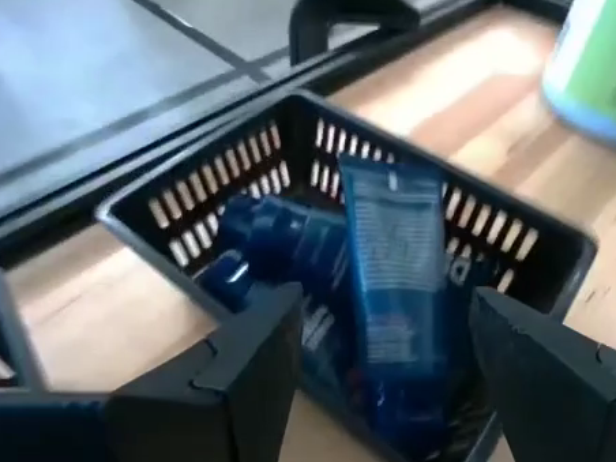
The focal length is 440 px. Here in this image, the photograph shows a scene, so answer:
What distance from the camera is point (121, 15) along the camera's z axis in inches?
91.78

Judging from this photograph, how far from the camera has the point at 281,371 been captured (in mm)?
85

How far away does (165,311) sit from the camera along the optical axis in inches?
8.06

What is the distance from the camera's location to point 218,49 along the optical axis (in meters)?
2.096

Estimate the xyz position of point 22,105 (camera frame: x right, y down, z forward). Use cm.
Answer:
(-111.0, -48.9, 182.3)

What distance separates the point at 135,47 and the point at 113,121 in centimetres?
58.7

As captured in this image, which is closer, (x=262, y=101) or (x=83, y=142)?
(x=262, y=101)

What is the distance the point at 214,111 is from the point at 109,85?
1876mm

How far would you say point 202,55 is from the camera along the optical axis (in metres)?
2.061

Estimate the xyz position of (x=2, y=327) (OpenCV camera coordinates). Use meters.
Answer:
(-0.094, 0.030, 0.143)

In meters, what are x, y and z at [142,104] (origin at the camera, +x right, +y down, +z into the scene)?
(-0.650, -0.501, 1.810)

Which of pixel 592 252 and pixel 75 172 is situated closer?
pixel 592 252

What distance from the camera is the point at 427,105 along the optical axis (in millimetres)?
301

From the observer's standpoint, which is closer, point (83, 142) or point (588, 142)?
point (588, 142)

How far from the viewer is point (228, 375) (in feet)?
0.211

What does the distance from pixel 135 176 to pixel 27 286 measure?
0.073 metres

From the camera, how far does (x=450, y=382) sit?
144 mm

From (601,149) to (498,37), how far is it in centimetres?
15.0

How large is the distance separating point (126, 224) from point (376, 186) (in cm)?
9.7

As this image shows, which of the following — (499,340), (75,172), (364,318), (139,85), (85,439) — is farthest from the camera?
(139,85)

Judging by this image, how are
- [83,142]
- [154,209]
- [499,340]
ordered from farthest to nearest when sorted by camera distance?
1. [83,142]
2. [154,209]
3. [499,340]

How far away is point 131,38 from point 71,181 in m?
2.243

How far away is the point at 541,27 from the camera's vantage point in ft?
1.224
